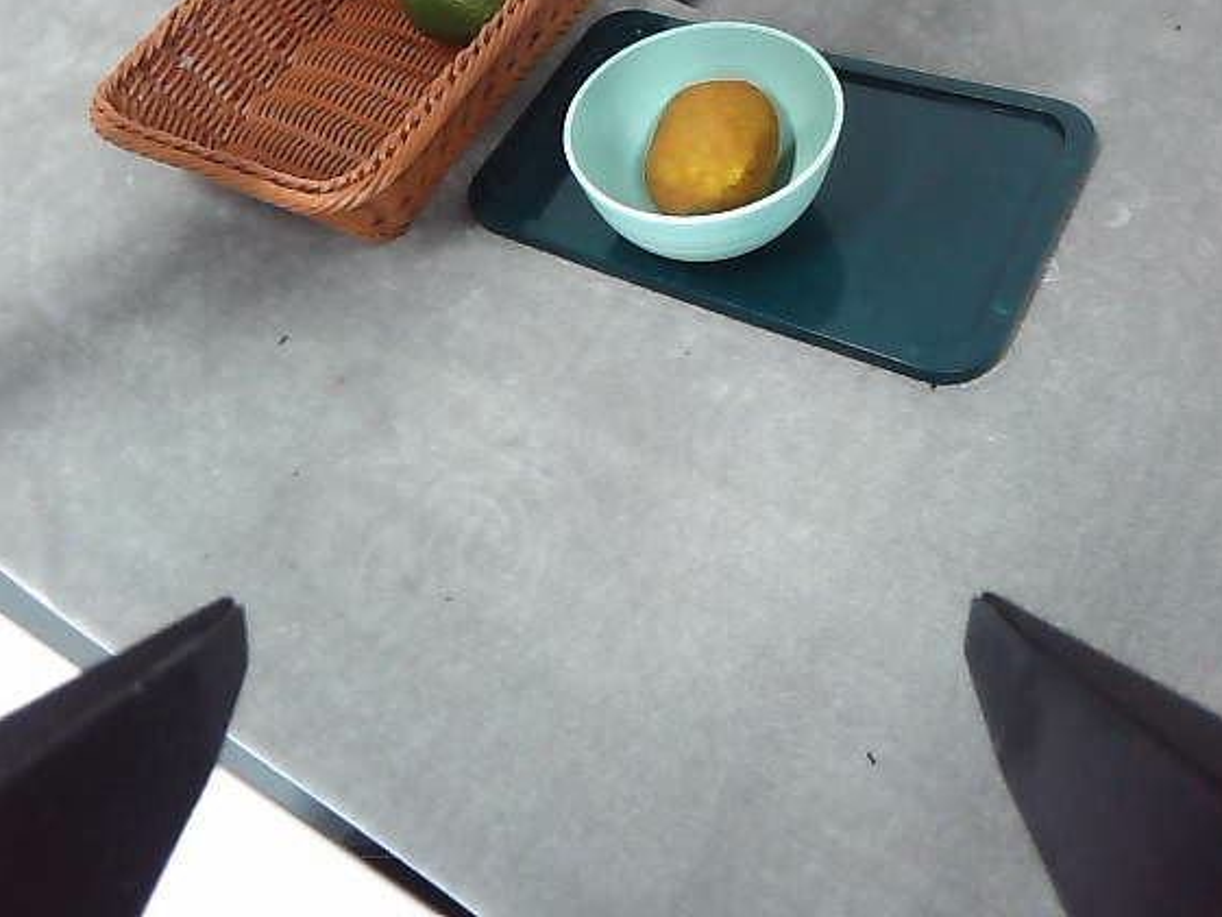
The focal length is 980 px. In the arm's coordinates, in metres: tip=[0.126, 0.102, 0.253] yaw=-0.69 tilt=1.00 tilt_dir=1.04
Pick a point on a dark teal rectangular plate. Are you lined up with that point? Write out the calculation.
Dark teal rectangular plate: at (909, 269)
Going straight down, the gripper lands at: (782, 906)
Gap right in the picture ≈ 0.080 m
Gap up in the picture ≈ 0.244 m
Picture right, in the arm's axes = (cos(yaw), sin(yaw)) = (cos(-0.69), sin(-0.69)) = (0.771, -0.637)
Picture up, in the arm's axes = (-sin(yaw), cos(yaw)) = (0.637, 0.771)
Move = gap right × picture right + gap up × picture up = 0.080 × (0.771, -0.637) + 0.244 × (0.637, 0.771) = (0.217, 0.137) m
New position = tip + move = (0.126, 0.102) + (0.217, 0.137) = (0.343, 0.239) m
Distance to move = √(0.217² + 0.137²) = 0.257 m
Lined up (within 0.02 m)? 0.257 ≥ 0.02, so no
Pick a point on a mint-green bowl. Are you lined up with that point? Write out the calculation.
Mint-green bowl: at (611, 123)
Going straight down, the gripper lands at: (782, 906)
Gap right in the picture ≈ -0.041 m
Gap up in the picture ≈ 0.314 m
Picture right, in the arm's axes = (cos(yaw), sin(yaw)) = (cos(-0.69), sin(-0.69)) = (0.771, -0.637)
Picture up, in the arm's axes = (-sin(yaw), cos(yaw)) = (0.637, 0.771)
Move = gap right × picture right + gap up × picture up = -0.041 × (0.771, -0.637) + 0.314 × (0.637, 0.771) = (0.168, 0.268) m
New position = tip + move = (0.126, 0.102) + (0.168, 0.268) = (0.294, 0.370) m
Distance to move = √(0.168² + 0.268²) = 0.316 m
Lined up (within 0.02 m)? 0.316 ≥ 0.02, so no
